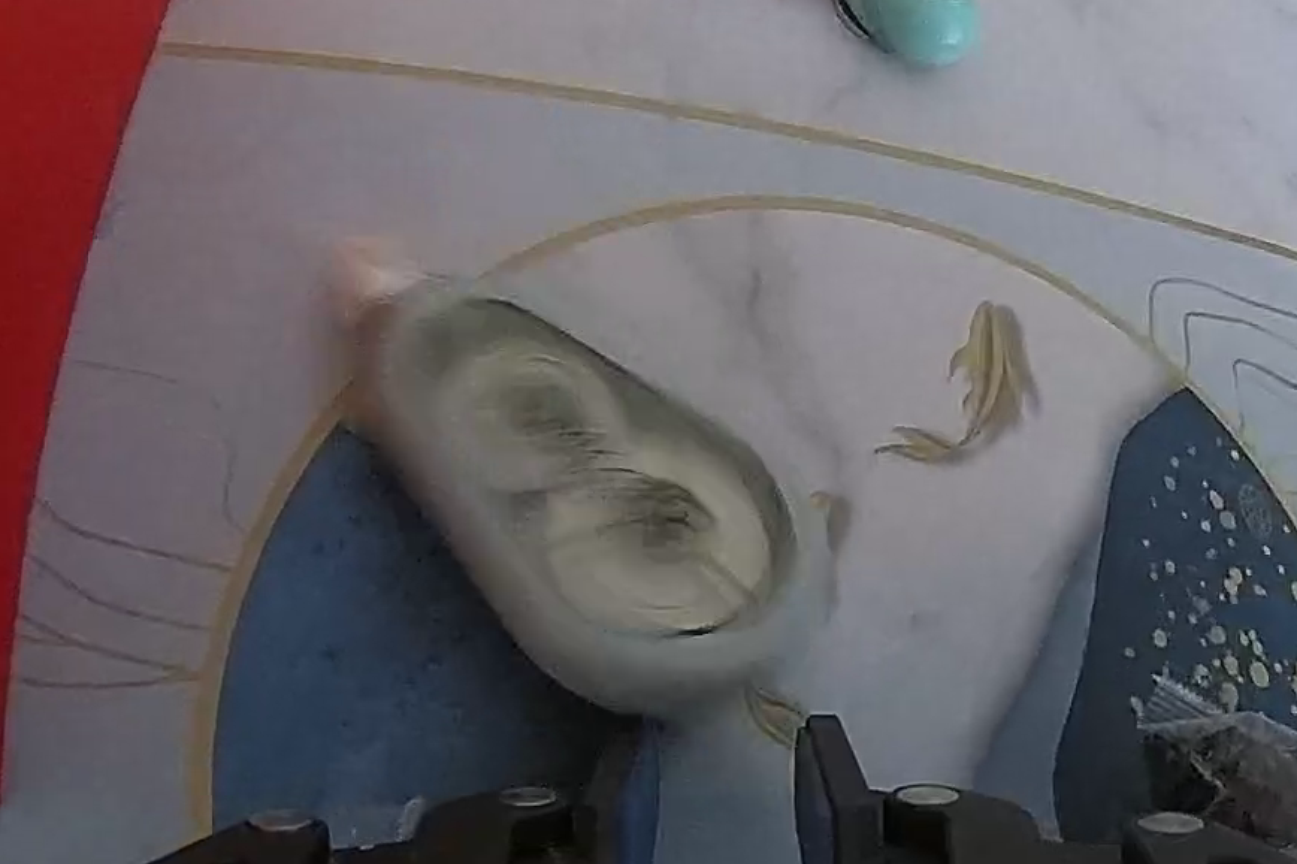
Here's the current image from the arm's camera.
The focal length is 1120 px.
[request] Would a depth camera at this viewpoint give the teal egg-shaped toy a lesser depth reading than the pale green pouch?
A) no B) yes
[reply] A) no
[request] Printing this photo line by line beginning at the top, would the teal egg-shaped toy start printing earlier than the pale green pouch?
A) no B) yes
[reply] B) yes
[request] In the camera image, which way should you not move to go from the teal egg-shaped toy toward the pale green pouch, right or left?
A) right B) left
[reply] A) right
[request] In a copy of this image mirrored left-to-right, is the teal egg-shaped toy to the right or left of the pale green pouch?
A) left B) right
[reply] A) left
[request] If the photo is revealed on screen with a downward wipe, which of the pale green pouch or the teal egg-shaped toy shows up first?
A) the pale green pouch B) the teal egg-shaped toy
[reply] B) the teal egg-shaped toy
